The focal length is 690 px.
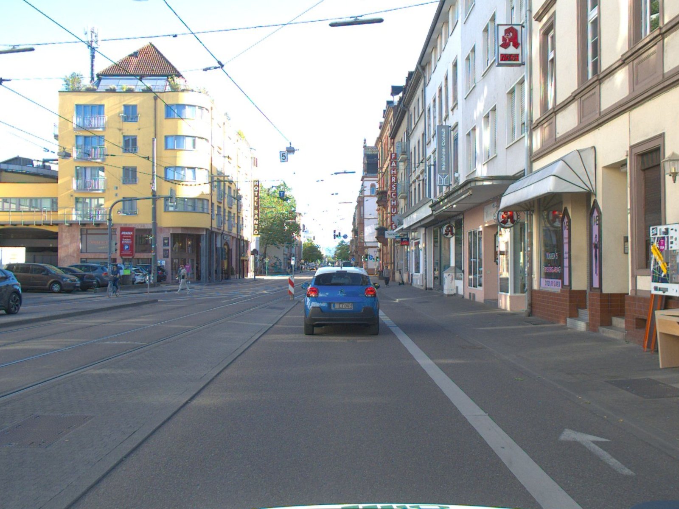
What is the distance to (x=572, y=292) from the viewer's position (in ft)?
51.3

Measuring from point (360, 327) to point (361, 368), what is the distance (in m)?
4.86

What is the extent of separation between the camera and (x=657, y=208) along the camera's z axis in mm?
11775

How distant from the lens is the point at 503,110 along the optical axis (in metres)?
22.1

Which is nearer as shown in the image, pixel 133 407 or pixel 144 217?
pixel 133 407

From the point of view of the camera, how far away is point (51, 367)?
11456 mm

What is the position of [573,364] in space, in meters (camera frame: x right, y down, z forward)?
(3.57, 1.60, 10.33)

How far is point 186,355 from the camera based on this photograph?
11.5 m

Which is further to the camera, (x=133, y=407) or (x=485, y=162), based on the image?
(x=485, y=162)

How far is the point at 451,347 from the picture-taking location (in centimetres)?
1313

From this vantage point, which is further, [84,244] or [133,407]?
[84,244]

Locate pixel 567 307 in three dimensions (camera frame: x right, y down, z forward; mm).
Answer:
(5336, 1193, 15901)

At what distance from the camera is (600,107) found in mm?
13767

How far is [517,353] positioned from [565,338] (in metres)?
2.07

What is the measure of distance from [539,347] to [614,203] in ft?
10.5

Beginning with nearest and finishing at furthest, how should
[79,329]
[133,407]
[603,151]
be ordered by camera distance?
1. [133,407]
2. [603,151]
3. [79,329]

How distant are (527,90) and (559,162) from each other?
17.7 feet

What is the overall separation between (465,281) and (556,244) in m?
10.9

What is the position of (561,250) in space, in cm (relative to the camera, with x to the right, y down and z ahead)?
(535, -8, 1638)

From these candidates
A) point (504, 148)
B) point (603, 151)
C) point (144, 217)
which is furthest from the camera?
point (144, 217)

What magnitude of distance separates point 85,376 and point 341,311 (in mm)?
6329

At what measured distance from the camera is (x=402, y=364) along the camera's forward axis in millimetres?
10832

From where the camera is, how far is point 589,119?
14.5m
